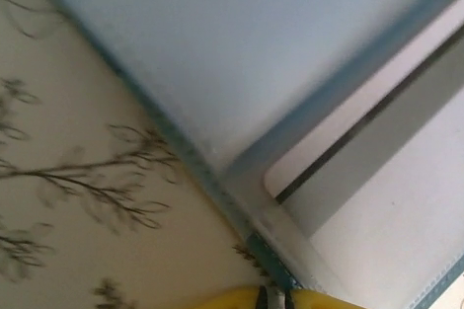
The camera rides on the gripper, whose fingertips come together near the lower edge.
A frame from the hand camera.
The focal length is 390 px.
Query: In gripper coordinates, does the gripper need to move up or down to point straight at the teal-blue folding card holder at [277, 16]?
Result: Up.
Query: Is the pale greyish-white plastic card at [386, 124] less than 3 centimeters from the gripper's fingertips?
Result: No.
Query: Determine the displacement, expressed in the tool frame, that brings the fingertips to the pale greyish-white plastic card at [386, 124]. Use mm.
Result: Right by 25 millimeters, up by 41 millimeters and forward by 15 millimeters.
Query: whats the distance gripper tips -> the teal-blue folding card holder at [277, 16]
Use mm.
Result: approx 67 millimeters
